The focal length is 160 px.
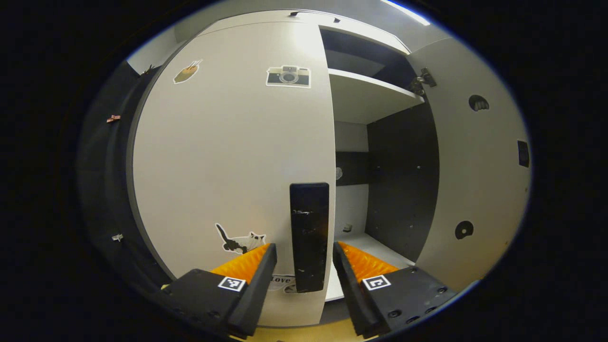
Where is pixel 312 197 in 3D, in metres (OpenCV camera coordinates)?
(0.008, 0.021, 0.115)

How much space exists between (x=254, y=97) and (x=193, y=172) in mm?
111

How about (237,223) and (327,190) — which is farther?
(237,223)

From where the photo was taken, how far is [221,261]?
140mm

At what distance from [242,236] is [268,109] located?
15.6 cm

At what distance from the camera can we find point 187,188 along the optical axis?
13.0cm

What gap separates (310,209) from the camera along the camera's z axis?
11.5cm

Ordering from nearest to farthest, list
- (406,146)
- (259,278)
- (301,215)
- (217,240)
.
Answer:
(259,278) → (301,215) → (217,240) → (406,146)

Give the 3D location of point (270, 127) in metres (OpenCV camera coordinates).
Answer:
(-0.031, -0.052, 0.143)

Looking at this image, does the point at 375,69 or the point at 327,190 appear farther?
the point at 375,69

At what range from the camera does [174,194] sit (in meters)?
0.126

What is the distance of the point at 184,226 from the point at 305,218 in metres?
0.147

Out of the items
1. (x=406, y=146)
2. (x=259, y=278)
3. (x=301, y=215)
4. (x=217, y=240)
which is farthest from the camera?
(x=406, y=146)

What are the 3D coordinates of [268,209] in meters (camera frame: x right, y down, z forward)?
(-0.034, 0.042, 0.147)

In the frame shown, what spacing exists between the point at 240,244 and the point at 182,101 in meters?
0.204

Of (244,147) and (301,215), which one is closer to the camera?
(301,215)

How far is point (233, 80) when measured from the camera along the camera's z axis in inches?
5.18

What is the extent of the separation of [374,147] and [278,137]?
1.304 feet

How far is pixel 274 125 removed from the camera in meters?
0.144

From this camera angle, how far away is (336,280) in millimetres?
261

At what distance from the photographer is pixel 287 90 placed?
0.143 meters

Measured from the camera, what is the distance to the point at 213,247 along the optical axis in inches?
5.43

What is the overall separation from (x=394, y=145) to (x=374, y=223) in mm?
300
